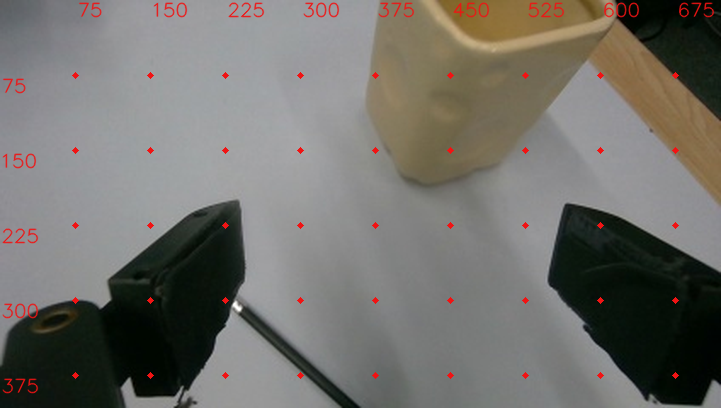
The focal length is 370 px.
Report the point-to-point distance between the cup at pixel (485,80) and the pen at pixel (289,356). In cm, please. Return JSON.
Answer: {"value_cm": 15.7}
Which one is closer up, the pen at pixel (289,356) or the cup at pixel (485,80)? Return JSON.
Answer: {"value": "cup"}
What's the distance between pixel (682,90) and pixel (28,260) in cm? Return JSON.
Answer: {"value_cm": 50.1}
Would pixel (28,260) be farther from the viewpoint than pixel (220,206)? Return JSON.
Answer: {"value": true}
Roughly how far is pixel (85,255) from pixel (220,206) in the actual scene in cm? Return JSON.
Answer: {"value_cm": 16.3}
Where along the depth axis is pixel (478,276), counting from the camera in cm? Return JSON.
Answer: {"value_cm": 21.3}
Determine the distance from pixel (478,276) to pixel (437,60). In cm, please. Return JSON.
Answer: {"value_cm": 12.5}
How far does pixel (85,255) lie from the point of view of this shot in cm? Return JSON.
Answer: {"value_cm": 19.8}
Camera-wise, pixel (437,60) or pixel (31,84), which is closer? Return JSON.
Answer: {"value": "pixel (437,60)"}
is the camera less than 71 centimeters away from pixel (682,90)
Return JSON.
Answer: {"value": true}
